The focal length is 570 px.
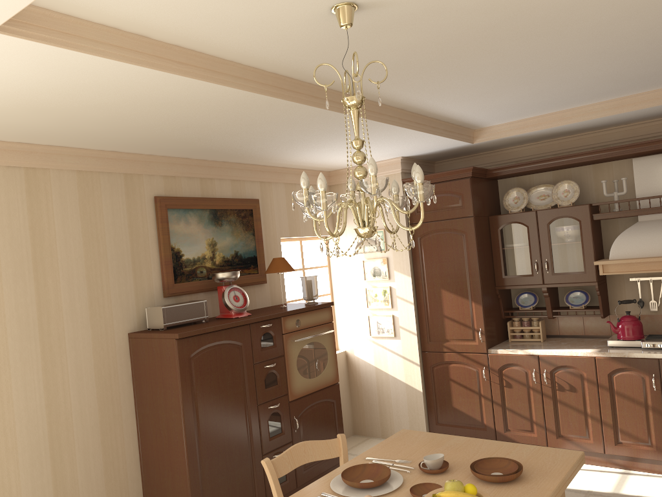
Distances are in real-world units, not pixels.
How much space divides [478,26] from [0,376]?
9.57 feet

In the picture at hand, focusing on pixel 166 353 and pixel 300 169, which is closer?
pixel 166 353

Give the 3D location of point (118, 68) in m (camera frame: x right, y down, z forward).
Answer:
(-0.81, -0.68, 2.18)

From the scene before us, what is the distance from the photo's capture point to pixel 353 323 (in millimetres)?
5377

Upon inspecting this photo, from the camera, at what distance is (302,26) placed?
220 cm

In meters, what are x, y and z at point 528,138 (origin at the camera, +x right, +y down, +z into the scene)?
(1.60, -0.89, 4.65)

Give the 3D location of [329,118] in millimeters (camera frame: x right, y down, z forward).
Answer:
(-9, -747, 3306)

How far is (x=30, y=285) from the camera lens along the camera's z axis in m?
3.19

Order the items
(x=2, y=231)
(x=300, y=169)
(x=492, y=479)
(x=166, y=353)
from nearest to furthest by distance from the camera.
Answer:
(x=492, y=479) → (x=2, y=231) → (x=166, y=353) → (x=300, y=169)

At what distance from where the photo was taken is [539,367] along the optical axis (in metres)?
4.39

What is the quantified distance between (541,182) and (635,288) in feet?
3.69

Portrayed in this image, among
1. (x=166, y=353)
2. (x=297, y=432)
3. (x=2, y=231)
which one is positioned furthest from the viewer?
(x=297, y=432)

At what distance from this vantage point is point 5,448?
302 cm

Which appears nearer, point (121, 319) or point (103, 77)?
point (103, 77)

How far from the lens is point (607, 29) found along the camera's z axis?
256 cm

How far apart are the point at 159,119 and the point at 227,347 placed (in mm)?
1488

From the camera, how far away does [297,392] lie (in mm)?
4131

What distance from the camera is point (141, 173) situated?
12.5ft

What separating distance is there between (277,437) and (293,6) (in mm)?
2892

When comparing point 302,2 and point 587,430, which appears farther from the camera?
point 587,430

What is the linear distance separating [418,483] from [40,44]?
2112mm

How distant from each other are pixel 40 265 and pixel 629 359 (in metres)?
3.86

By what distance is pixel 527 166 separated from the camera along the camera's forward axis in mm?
4640
